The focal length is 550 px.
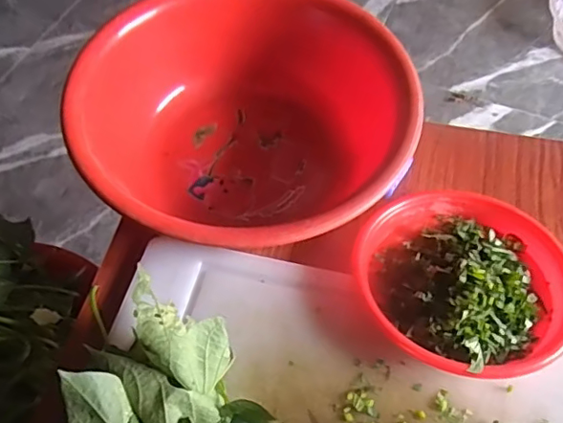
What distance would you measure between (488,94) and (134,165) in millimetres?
981

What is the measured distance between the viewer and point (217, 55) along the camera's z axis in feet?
2.025

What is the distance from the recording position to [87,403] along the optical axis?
14.79 inches

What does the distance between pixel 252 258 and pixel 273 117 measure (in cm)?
18.8

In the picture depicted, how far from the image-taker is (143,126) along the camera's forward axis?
58.9 centimetres

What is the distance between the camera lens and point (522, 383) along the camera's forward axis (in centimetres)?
45.4

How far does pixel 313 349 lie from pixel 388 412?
0.269ft

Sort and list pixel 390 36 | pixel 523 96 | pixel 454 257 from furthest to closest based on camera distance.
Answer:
pixel 523 96, pixel 390 36, pixel 454 257

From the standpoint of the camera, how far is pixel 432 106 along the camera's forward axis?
124.3cm

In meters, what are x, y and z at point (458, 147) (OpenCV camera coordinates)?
(0.196, -0.069, 0.614)

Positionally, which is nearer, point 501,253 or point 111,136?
point 501,253

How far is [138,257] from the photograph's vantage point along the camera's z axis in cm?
52.7

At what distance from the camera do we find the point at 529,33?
1.391m

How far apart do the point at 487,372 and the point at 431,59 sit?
1036 mm

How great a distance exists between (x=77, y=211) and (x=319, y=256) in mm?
643

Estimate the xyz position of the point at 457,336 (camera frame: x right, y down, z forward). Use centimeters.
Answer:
(14.7, 10.5, 45.2)

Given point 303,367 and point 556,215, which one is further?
point 556,215

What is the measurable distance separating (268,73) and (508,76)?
0.891 metres

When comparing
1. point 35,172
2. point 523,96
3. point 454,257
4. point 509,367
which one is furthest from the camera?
point 523,96

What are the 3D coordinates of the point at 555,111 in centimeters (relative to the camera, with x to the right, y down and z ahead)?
(61.9, -22.3, 125.8)

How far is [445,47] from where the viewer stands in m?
1.360

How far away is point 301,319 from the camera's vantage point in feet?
1.612

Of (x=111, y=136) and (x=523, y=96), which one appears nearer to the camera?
(x=111, y=136)
